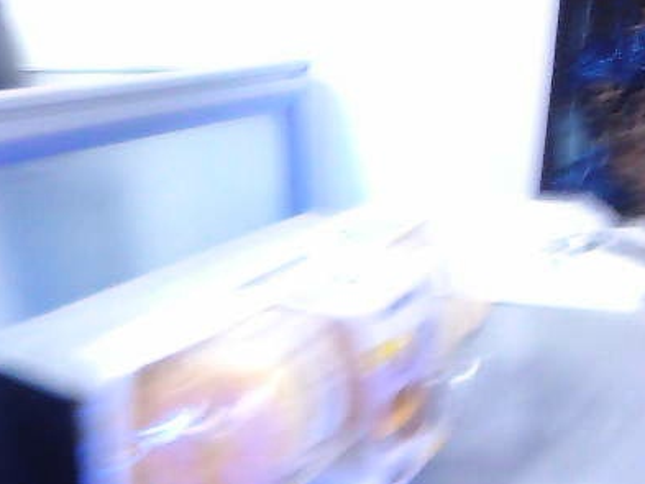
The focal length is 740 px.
point (x=624, y=95) depth from viewpoint - 59.4 cm
deeper of the box at (x=271, y=404) and point (x=532, y=94) - point (x=532, y=94)
point (x=269, y=356) observed depth - 18.7 cm
which farther point (x=360, y=381) or point (x=473, y=453) - point (x=473, y=453)
point (x=493, y=450) camera range - 24.9 cm
point (x=542, y=237) distance from lens - 47.3 cm
